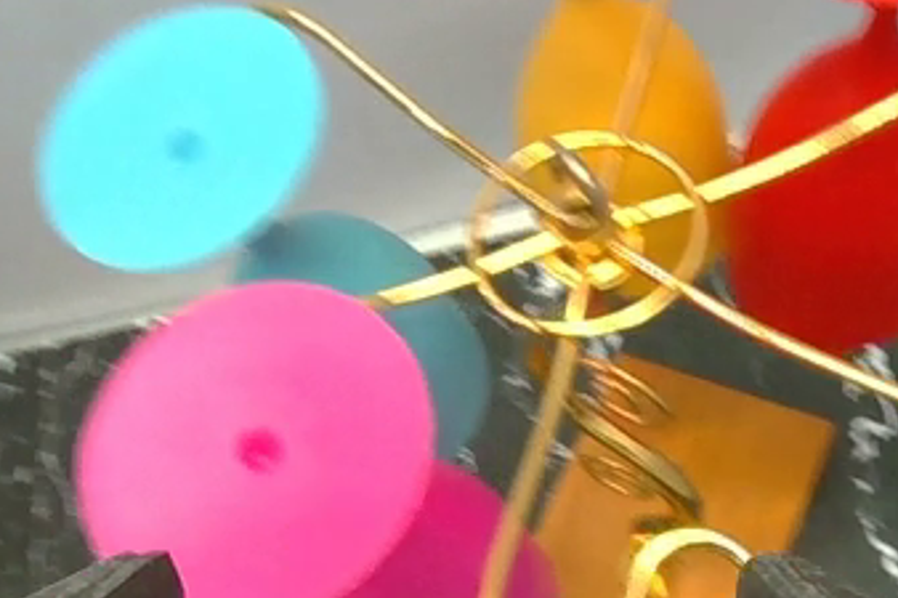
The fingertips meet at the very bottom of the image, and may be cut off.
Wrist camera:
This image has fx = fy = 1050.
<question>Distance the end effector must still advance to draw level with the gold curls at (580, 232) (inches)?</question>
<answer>about 4.5 in</answer>
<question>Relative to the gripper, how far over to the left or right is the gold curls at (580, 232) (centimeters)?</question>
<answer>right 2.8 cm</answer>
